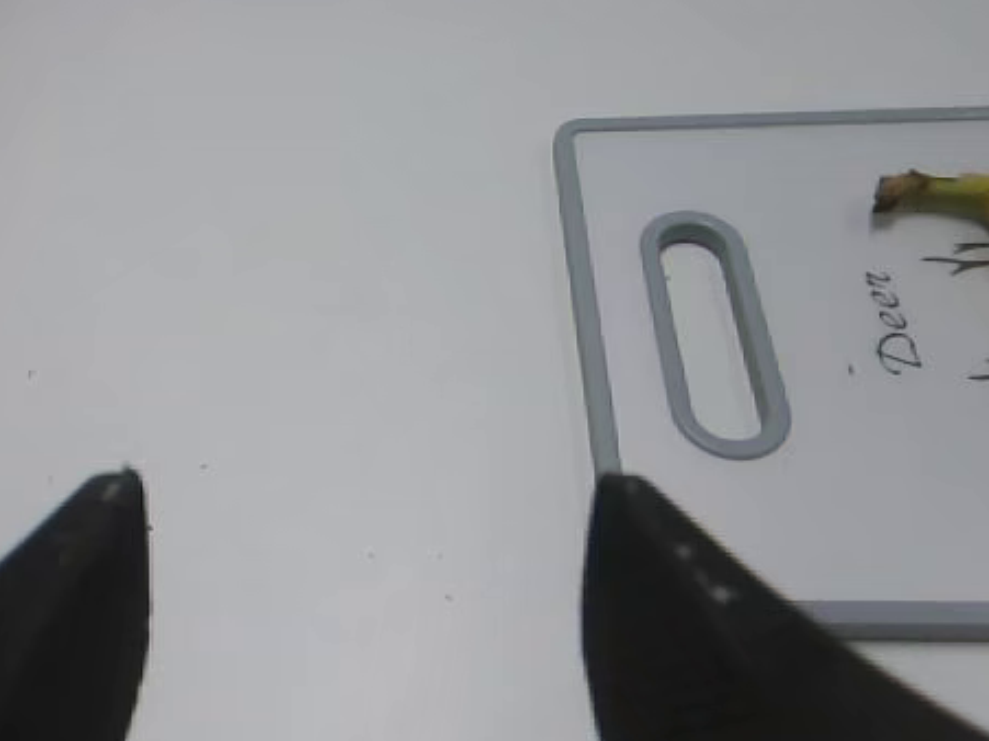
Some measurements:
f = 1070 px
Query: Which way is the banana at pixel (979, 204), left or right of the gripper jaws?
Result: right
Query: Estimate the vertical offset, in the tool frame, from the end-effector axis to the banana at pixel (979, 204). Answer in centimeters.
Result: 5 cm down
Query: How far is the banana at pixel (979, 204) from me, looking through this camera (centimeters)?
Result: 42 cm
